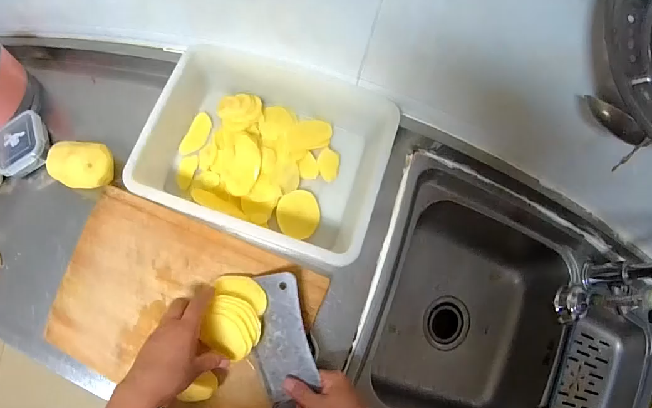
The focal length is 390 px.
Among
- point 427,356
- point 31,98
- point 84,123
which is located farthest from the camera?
point 427,356

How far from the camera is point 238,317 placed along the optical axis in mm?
448

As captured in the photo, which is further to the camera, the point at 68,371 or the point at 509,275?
the point at 509,275

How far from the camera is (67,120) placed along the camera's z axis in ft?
1.95

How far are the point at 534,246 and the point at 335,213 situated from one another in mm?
522

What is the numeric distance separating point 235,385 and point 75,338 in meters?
0.24

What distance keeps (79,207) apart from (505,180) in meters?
0.69

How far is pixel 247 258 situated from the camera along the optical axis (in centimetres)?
50.2

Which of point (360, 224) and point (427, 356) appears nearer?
point (360, 224)

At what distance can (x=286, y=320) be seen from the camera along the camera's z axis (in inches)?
18.21

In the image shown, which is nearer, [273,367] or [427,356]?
[273,367]

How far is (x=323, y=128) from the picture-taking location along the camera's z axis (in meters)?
0.58

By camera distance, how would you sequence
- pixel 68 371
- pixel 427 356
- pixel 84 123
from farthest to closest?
pixel 427 356 → pixel 84 123 → pixel 68 371

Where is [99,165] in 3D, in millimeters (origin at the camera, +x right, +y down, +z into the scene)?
(-310, -63, 473)

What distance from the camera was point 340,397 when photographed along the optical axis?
1.360 feet

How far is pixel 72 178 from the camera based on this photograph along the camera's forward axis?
0.46 m

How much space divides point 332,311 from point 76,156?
428 mm

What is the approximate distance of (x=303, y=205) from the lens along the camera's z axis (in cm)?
52.8

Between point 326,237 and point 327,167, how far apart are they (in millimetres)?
100

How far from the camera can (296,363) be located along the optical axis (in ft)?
1.47

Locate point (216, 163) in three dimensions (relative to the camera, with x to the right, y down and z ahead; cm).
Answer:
(-15.4, -5.9, 53.5)

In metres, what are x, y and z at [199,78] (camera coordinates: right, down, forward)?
(-0.181, -0.196, 0.543)

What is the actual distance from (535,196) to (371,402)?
1.394 ft
